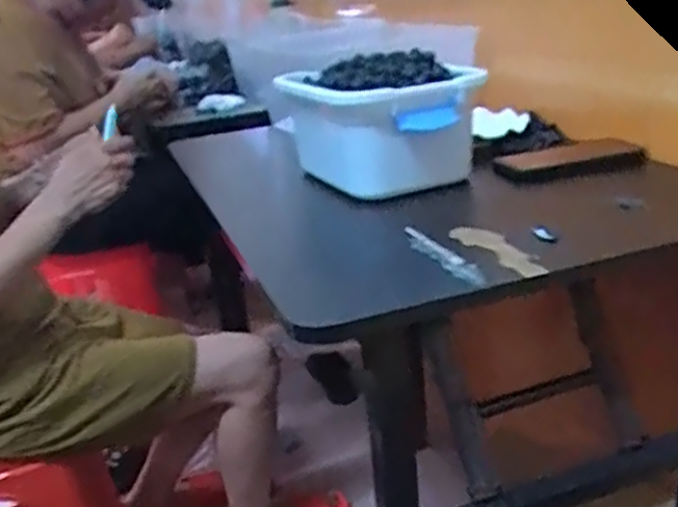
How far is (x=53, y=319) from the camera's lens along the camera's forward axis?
1099 millimetres

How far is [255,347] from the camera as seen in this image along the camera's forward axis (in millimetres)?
1127

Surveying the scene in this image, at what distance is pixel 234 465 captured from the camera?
1.228 meters

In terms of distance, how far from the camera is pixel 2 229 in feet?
2.983

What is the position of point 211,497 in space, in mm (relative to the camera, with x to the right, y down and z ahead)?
(-258, 493, 1450)

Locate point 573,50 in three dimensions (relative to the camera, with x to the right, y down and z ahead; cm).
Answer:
(34.4, -29.8, 105.3)

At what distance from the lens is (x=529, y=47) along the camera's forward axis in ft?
3.514

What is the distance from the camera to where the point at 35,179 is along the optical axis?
1.112 metres

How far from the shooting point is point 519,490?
683 millimetres

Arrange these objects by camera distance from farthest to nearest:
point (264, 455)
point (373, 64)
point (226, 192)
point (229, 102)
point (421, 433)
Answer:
1. point (229, 102)
2. point (226, 192)
3. point (264, 455)
4. point (373, 64)
5. point (421, 433)

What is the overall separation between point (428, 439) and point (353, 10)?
1.441 meters

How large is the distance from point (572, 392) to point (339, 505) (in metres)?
0.791

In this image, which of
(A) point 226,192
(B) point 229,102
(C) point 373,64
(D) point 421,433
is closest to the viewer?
(D) point 421,433

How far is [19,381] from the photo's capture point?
94.9 cm

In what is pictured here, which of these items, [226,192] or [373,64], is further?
[226,192]

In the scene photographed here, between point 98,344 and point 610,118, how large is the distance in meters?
0.816

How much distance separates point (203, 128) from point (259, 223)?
23.2cm

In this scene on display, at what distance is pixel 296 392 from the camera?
1.935m

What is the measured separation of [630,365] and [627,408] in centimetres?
4.3

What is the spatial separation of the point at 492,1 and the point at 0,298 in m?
0.794

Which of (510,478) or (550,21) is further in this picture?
(550,21)

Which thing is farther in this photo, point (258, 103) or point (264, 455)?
point (258, 103)

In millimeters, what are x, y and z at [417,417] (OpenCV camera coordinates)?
(69, 144, 632)
